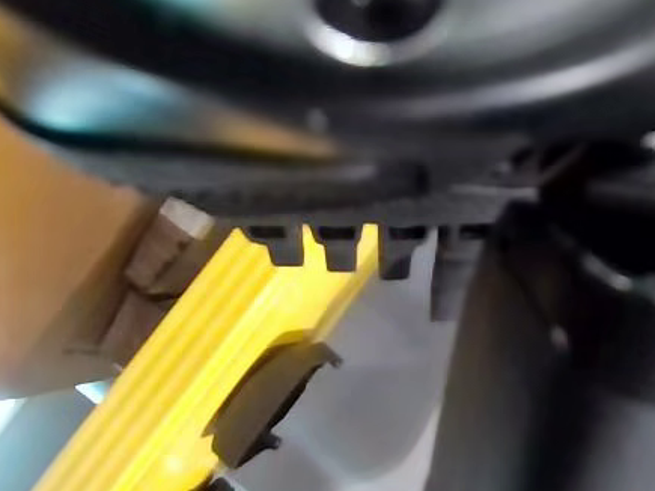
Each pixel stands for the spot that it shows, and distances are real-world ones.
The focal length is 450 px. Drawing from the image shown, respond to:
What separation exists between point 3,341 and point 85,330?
8.2 centimetres

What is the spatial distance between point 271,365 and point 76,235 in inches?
11.89

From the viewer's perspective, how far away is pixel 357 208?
0.07 meters

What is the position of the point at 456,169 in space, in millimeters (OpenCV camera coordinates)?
(16, -9, 54)

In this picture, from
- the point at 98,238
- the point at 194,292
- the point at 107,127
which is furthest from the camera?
the point at 98,238

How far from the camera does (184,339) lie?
1.019ft

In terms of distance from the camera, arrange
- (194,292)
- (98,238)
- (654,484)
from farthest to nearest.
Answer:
(98,238) > (194,292) > (654,484)

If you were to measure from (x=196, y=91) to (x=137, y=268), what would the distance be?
0.55m

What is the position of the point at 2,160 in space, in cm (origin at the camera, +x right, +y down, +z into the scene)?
(-37.5, -9.4, 58.3)

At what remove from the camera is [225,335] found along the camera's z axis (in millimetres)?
309

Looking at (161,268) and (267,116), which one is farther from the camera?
(161,268)

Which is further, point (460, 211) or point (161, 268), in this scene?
point (161, 268)

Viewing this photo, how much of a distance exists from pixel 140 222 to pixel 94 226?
5.2cm

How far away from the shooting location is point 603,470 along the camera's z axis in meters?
0.04

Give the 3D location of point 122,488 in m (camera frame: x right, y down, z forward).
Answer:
(-0.143, 0.171, 0.311)

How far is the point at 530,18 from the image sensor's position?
0.04m

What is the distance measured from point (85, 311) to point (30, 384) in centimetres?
11.1

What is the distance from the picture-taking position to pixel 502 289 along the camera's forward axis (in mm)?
48

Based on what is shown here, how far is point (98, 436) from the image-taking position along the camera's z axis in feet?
1.01

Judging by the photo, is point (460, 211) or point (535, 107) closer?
point (535, 107)

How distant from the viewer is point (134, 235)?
1.822 feet

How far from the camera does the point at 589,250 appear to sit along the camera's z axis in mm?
39

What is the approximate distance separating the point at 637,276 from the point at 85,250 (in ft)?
1.96
